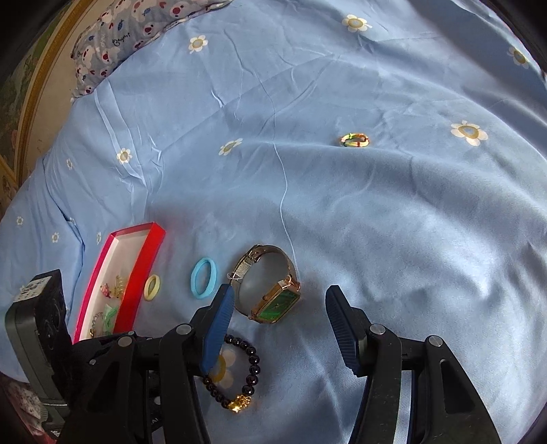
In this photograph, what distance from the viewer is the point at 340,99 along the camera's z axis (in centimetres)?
24.7

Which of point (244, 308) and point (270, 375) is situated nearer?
point (270, 375)

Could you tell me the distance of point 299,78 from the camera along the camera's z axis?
0.281 m

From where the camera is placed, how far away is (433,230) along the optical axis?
0.109 m

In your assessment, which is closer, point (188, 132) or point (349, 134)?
point (349, 134)

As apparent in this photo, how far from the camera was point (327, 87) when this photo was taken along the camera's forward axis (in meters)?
0.262

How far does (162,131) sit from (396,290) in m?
0.515

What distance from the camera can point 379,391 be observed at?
0.044 metres

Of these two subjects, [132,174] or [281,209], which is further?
[132,174]

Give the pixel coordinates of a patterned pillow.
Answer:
(136,30)

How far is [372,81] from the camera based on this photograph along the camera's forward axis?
23.0 centimetres

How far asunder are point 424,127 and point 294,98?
0.208m

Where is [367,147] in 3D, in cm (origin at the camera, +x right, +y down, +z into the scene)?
(8.0, -7.8, 16.5)

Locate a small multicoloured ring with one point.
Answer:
[345,140]

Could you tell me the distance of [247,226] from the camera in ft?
0.642

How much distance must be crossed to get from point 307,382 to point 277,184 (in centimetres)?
17.3

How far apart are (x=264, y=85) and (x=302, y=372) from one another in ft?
1.332

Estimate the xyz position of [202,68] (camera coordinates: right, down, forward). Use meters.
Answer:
(-0.159, -0.350, 0.321)

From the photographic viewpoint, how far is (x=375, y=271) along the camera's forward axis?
0.122 metres
